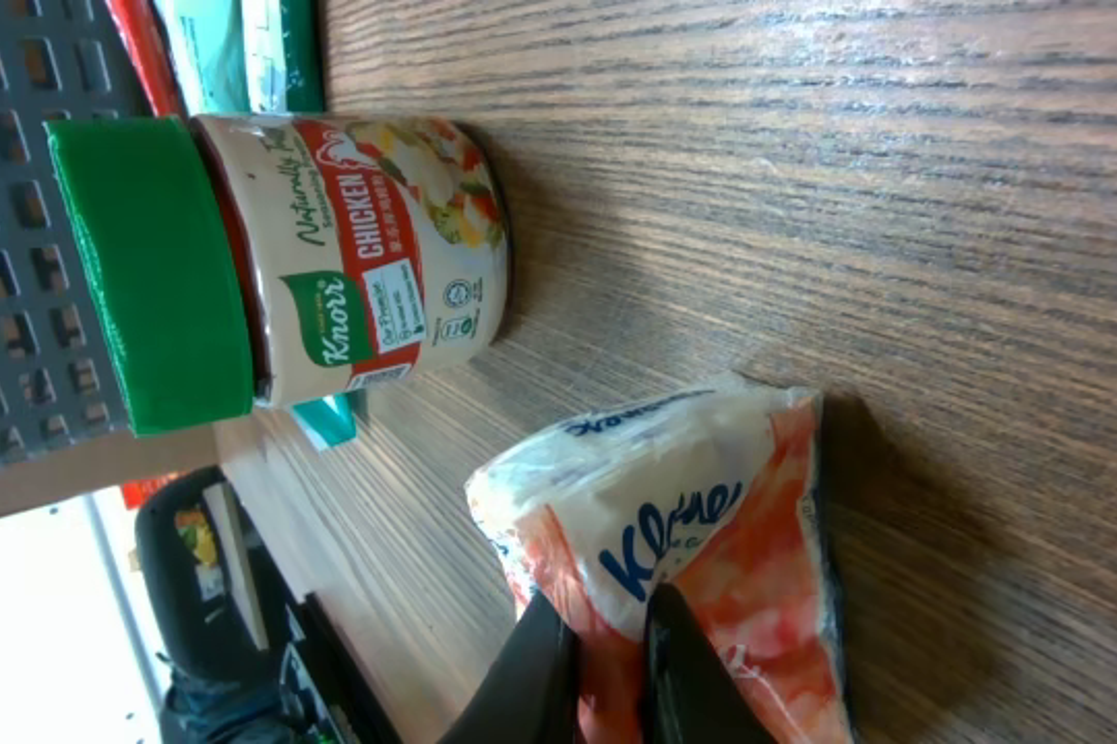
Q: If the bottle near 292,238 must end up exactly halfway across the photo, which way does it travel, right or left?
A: right
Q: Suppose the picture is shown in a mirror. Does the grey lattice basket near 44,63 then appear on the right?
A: yes
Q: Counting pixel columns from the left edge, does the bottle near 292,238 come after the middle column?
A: no
